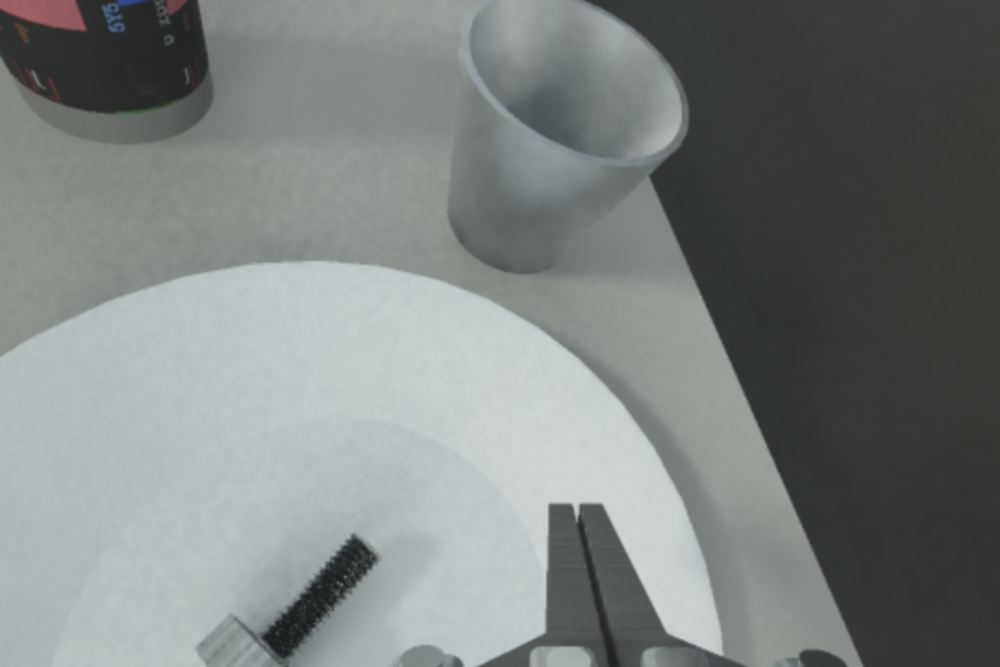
Input: The bolt at (256, 662) left of the gripper?
Output: yes
Input: Estimate the left/right move needed to align the gripper with the plate at (236, 503). Report lengths in cm. A rough figure will do.
Output: left: 10 cm
Input: How far from the tips of my gripper is the cup at (571, 102) (cm)? A rough figure will do.
Output: 19 cm
Input: Along the line the hand is pointing, how far ahead of the fingertips does the plate at (236, 503) lie (cm)? A rough figure will do.
Output: 5 cm
